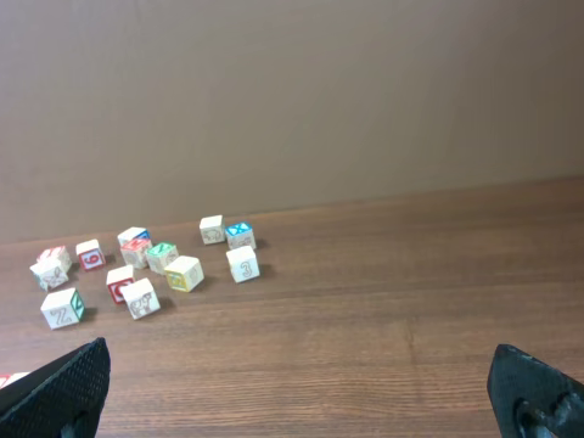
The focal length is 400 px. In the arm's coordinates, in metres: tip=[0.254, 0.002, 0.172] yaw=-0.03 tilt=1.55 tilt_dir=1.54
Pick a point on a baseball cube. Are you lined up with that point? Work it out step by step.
Baseball cube: pixel (63, 304)
Spot straight below the gripper: below the image
Offset right in the image ≈ -0.284 m
Offset up in the image ≈ 0.274 m
Image right, in the arm's axes = (cos(yaw), sin(yaw)) = (cos(-0.03), sin(-0.03)) = (1.000, -0.030)
Image up, in the arm's axes = (-sin(yaw), cos(yaw)) = (0.030, 1.000)
Move = offset right × image right + offset up × image up = -0.284 × (1.000, -0.030) + 0.274 × (0.030, 1.000) = (-0.276, 0.283) m
Goal = tip + move = (0.254, 0.002) + (-0.276, 0.283) = (-0.022, 0.285) m
Length of the move = √((-0.276)² + 0.283²) = 0.395 m
Lined up (within 0.02 m)? 0.395 ≥ 0.02, so no
